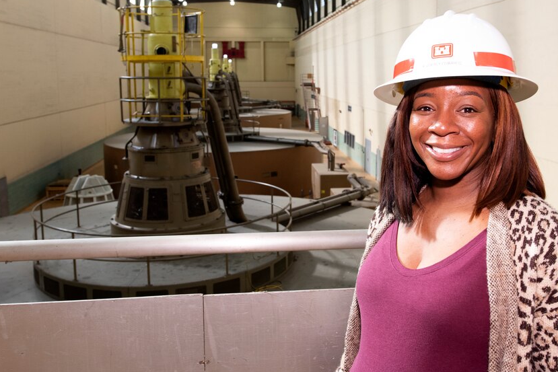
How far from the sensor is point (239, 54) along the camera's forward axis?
47466 millimetres

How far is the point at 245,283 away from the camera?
316 inches

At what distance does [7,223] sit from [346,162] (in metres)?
16.7

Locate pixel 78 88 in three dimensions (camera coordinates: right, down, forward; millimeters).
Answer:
(-7521, -3660, 22458)

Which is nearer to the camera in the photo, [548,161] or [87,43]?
[548,161]

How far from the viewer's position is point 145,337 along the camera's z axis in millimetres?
2309

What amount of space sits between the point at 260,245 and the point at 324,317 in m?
0.41

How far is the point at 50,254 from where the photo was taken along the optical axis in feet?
7.13

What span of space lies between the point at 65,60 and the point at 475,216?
21.5 meters

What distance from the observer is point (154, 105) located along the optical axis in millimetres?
9158

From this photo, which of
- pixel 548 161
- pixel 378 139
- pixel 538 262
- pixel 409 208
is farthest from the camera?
pixel 378 139

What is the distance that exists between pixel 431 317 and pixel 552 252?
323 mm

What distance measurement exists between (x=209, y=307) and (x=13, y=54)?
16113 mm

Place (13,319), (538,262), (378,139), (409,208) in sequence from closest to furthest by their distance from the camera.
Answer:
1. (538,262)
2. (409,208)
3. (13,319)
4. (378,139)

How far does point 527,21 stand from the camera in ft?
29.8

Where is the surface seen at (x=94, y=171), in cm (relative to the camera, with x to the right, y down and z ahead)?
(-727, -56, 2358)

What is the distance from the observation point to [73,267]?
7803 mm

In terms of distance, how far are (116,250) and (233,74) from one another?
1146 inches

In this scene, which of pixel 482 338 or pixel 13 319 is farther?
pixel 13 319

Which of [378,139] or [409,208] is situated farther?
[378,139]

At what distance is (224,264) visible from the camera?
8.33 m

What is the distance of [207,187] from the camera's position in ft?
31.0

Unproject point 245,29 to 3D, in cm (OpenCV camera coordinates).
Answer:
(-267, -1239, 4738)
